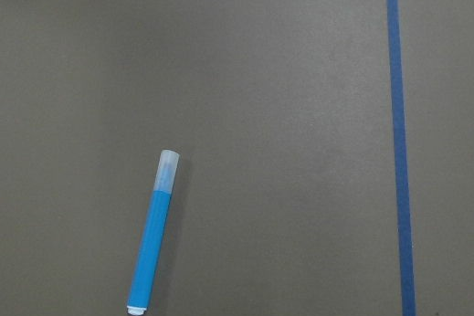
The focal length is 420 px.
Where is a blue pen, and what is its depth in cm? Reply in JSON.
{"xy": [142, 287], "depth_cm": 32.6}
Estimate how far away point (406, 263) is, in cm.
33.0
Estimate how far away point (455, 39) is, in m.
0.378
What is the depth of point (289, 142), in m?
0.362
